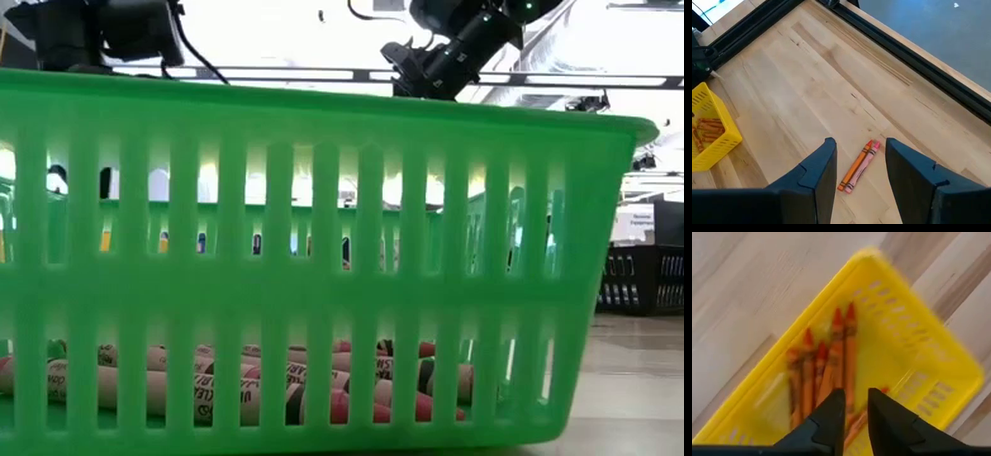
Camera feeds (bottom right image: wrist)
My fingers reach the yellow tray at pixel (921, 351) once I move 5.1 centimeters right, 0.3 centimeters up and 6.5 centimeters forward.
